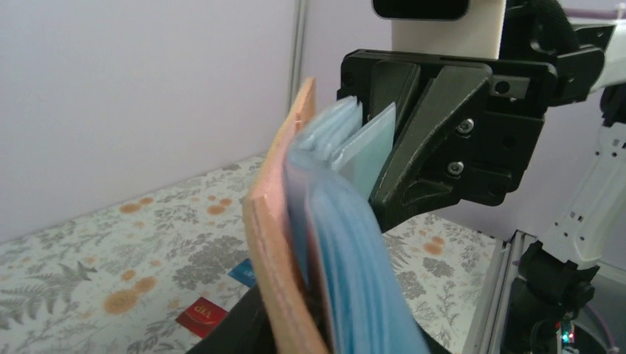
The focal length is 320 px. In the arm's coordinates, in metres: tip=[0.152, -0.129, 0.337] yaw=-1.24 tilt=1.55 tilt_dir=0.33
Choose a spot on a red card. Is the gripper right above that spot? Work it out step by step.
Red card: pixel (203, 315)
Spot straight below the gripper: (320, 291)
Gap right in the image ≈ -0.136 m
Gap up in the image ≈ 0.262 m (as if seen from straight overhead; perspective puts the point's pixel below the landing spot)
Image right, in the arm's axes = (cos(yaw), sin(yaw)) = (cos(-1.24), sin(-1.24)) = (0.325, -0.946)
Image up, in the arm's axes = (-sin(yaw), cos(yaw)) = (0.946, 0.325)
Move = gap right × image right + gap up × image up = -0.136 × (0.325, -0.946) + 0.262 × (0.946, 0.325) = (0.204, 0.214) m
Target = tip + move = (0.152, -0.129) + (0.204, 0.214) = (0.356, 0.085) m
Length of the move = √(0.204² + 0.214²) = 0.296 m
Lined up (within 0.02 m)? 0.296 ≥ 0.02, so no
